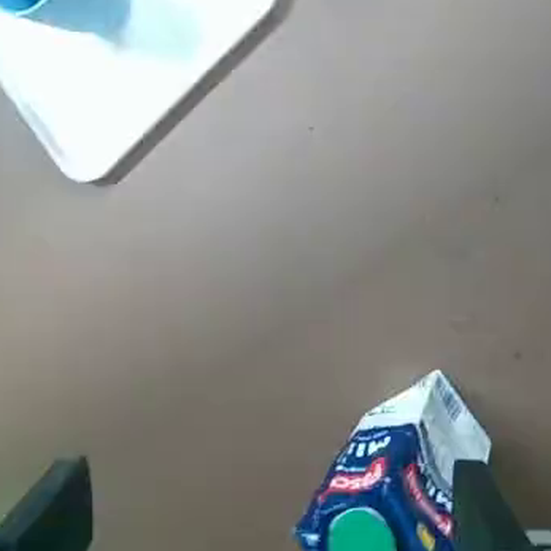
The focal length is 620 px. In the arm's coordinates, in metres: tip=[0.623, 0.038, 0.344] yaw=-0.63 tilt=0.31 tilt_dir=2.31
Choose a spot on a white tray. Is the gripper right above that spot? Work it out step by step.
White tray: pixel (167, 43)
Where the gripper would land: (431, 296)
Gap right in the image ≈ -0.220 m
Gap up in the image ≈ 0.212 m
Image right, in the arm's axes = (cos(yaw), sin(yaw)) = (cos(-0.63), sin(-0.63)) = (0.808, -0.589)
Image up, in the arm's axes = (-sin(yaw), cos(yaw)) = (0.589, 0.808)
Move = gap right × image right + gap up × image up = -0.220 × (0.808, -0.589) + 0.212 × (0.589, 0.808) = (-0.053, 0.301) m
Goal = tip + move = (0.623, 0.038) + (-0.053, 0.301) = (0.570, 0.339) m
Distance to move = √((-0.053)² + 0.301²) = 0.306 m
Lined up (within 0.02 m)? 0.306 ≥ 0.02, so no
